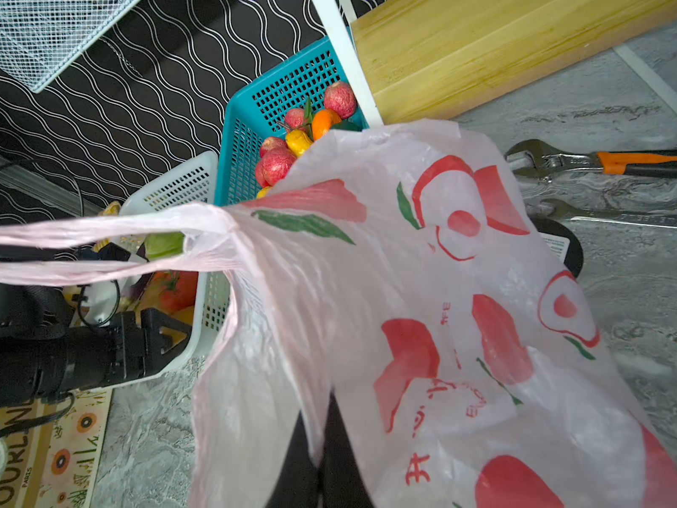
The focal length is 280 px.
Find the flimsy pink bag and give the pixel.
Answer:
(433,286)

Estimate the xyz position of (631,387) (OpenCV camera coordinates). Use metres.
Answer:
(0.248, 0.105, 0.263)

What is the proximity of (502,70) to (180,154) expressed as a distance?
650 millimetres

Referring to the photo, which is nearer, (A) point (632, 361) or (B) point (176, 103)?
(A) point (632, 361)

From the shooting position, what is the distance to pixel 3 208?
57.6 cm

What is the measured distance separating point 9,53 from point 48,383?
0.37 metres

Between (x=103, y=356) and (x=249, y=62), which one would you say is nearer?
(x=103, y=356)

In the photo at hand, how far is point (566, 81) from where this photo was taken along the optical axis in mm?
383

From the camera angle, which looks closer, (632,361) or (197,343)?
(632,361)

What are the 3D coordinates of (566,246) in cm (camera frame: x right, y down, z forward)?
(22.6, -0.7, 29.9)

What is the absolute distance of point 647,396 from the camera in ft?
0.84

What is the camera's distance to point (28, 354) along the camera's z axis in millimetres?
219

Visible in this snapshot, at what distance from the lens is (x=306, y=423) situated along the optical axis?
7.4 centimetres

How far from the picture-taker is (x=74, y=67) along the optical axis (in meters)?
0.46

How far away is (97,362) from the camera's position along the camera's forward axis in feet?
0.86

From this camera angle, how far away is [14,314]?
0.676 ft

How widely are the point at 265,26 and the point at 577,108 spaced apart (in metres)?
0.46

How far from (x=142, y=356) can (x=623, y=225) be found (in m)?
0.51
